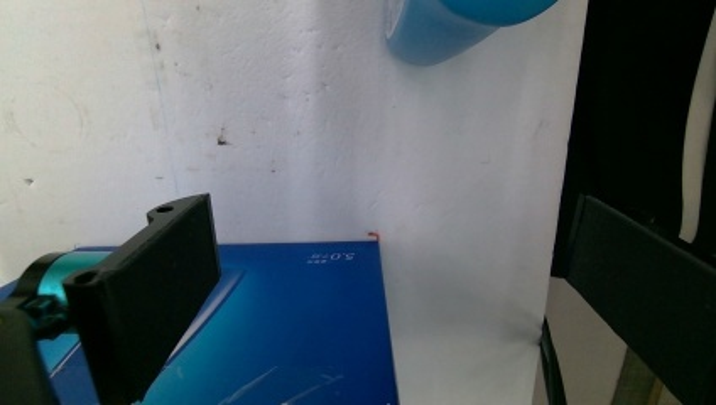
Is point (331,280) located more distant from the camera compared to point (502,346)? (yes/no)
No.
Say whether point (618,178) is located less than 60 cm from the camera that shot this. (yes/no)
Yes.
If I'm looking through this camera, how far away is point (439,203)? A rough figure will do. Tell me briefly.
28 cm from the camera.
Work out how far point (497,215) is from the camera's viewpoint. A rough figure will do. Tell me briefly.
It's roughly 28 cm from the lens.
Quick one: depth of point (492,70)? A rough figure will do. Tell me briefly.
I'd say 25 cm.
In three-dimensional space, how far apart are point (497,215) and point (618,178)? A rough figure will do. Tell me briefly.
Roughly 13 cm.
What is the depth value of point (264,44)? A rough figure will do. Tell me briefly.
Approximately 25 cm.
